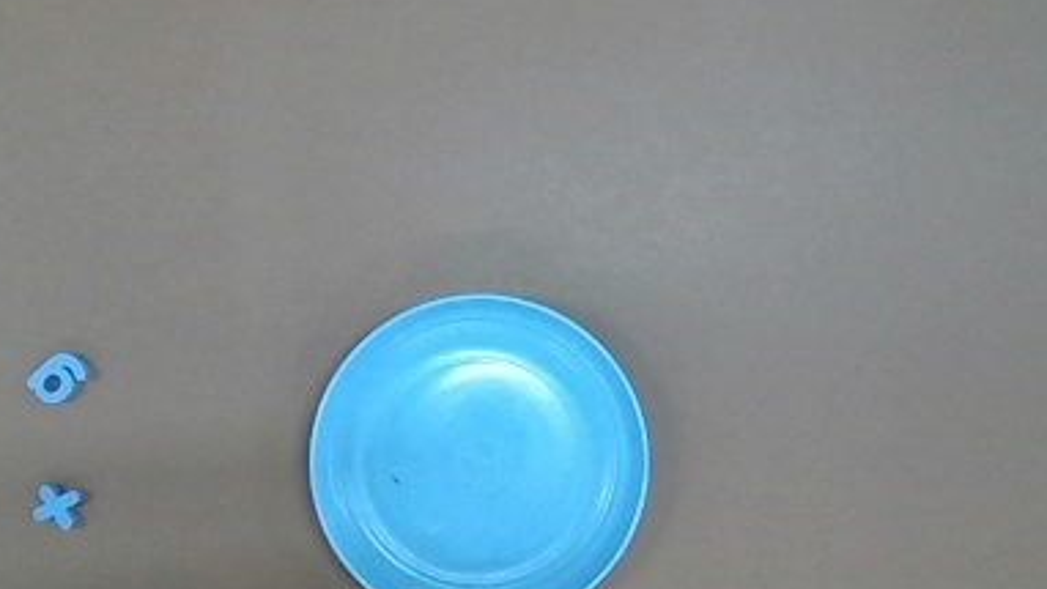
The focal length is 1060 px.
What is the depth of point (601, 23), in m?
0.632
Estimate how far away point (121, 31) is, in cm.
62.8
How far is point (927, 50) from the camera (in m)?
0.635
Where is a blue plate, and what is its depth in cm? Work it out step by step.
Position in the image: (478, 434)
Edges: (311, 461), (648, 461)
Apparent span = 648 - 311 = 337 px
Physical span ≈ 19.7 cm
Distance = focal length * physical span / apparent span = 1060 * 19.7 / 337 = 62.0 cm
